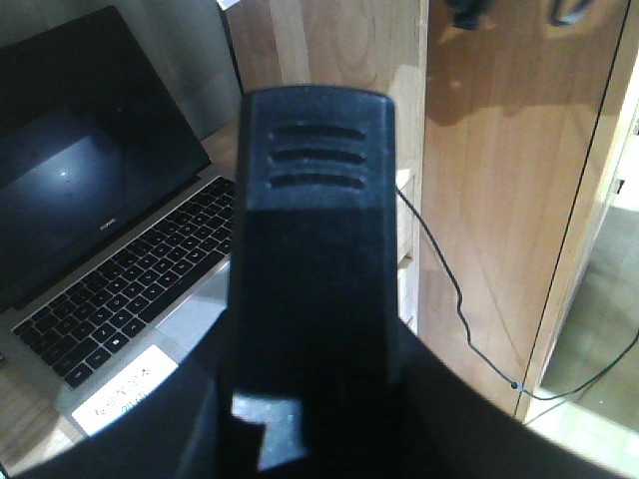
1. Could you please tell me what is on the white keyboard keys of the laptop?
The laptop's keys are actually black, not white, and the characters on them are too small to read clearly.
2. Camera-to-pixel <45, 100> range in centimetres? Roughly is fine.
52
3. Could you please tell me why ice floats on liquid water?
Ice floats because it is less dense than liquid water.
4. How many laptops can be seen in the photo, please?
There is one laptop in the photo.
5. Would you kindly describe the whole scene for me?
A dark object with three slots near its top fills the middle of the view, close to the camera. Behind it on the left is an open portable computer on a wooden surface, and on the right are wooden panels with a thin dark cable running down towards a pale floor.
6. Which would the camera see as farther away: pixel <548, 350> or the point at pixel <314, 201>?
pixel <548, 350>
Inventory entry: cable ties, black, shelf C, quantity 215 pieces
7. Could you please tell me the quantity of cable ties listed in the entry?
215 pieces
